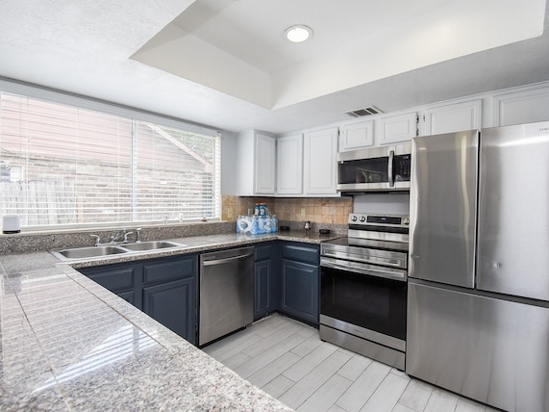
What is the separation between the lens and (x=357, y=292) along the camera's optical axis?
2.34 meters

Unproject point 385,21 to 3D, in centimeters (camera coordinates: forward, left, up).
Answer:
(184, -74, 122)

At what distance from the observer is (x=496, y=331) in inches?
66.1

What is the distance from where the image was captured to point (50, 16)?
4.60 ft

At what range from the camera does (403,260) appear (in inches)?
81.9

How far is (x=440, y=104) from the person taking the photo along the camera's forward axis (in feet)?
7.36

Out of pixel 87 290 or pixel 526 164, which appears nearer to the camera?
pixel 87 290

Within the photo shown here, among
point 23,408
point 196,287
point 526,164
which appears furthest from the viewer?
point 196,287

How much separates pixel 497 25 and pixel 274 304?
2871mm

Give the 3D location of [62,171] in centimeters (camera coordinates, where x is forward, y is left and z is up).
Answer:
(237, 174, 28)

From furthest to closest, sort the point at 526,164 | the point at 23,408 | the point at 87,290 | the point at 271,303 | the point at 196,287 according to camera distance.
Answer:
the point at 271,303
the point at 196,287
the point at 526,164
the point at 87,290
the point at 23,408

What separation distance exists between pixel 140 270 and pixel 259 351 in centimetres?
119

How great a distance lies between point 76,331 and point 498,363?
2208 mm

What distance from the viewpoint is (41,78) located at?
2.08 meters

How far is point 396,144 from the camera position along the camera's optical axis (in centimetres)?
241

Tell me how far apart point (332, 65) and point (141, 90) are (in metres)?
1.51

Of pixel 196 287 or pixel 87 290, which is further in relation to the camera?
pixel 196 287

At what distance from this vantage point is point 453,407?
68.4 inches

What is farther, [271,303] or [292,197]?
[292,197]

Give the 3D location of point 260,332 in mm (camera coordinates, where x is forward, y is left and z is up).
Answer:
(2747, 137, -1237)

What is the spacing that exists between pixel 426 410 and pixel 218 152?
306 cm

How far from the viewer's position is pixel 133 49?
1.67m

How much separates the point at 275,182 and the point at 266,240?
92 centimetres
